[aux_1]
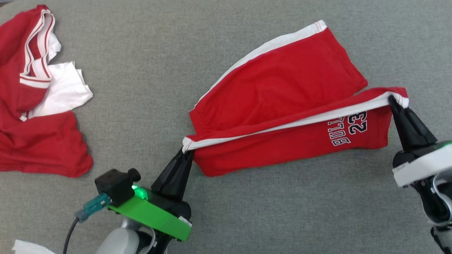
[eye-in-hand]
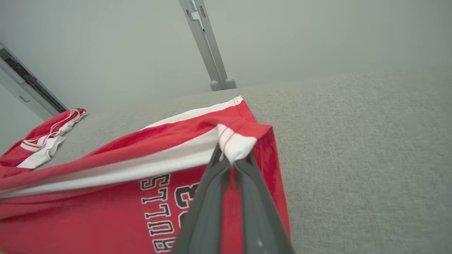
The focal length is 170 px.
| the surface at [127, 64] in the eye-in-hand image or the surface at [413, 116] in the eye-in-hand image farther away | The surface at [127, 64] in the eye-in-hand image |
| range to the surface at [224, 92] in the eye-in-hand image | 37.7 centimetres |
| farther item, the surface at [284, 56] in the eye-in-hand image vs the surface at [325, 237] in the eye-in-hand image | The surface at [284, 56] in the eye-in-hand image |
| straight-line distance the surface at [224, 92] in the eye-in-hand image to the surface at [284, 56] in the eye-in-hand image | 35.5 centimetres |
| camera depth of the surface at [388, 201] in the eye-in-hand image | 14.6 centimetres |
